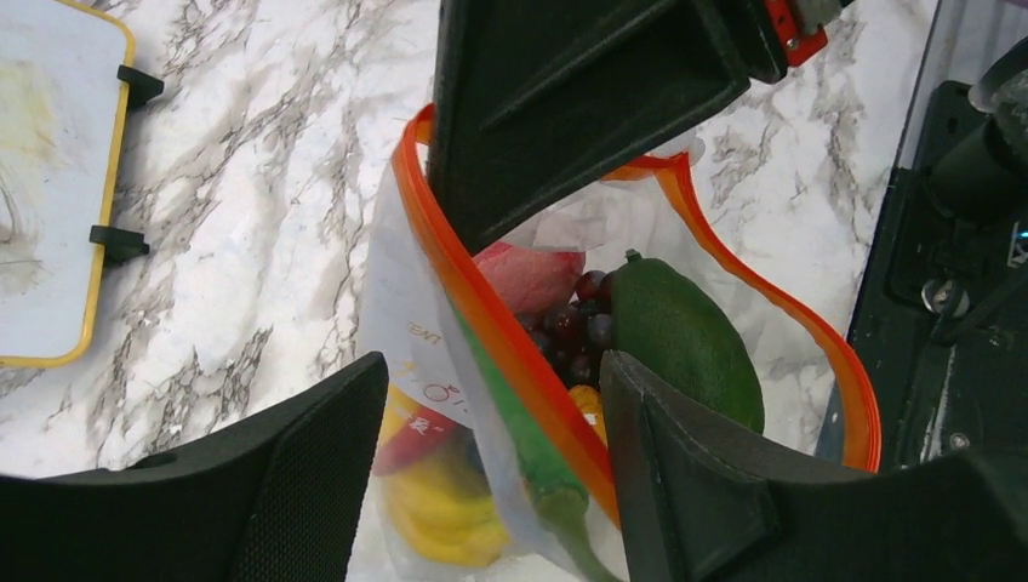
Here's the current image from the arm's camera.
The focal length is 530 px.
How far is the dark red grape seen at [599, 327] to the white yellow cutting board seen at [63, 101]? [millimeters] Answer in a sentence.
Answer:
Going straight from the dark red grape seen at [599, 327] to the white yellow cutting board seen at [63, 101] covers 442 millimeters.
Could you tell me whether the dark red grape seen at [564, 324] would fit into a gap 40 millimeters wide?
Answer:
Yes
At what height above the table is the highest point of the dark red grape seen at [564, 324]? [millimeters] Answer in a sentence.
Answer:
Measured up from the table, the highest point of the dark red grape seen at [564, 324] is at 117 millimeters.
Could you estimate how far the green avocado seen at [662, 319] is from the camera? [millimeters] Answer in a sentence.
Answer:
In camera coordinates, the green avocado seen at [662, 319] has a depth of 209 millimeters.
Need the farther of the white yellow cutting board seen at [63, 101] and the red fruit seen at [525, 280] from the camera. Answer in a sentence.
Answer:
When the white yellow cutting board seen at [63, 101] and the red fruit seen at [525, 280] are compared by camera distance, the farther is the white yellow cutting board.
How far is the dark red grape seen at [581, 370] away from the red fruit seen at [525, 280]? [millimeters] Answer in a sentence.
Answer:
A straight line from the dark red grape seen at [581, 370] to the red fruit seen at [525, 280] would be 50 millimeters long.
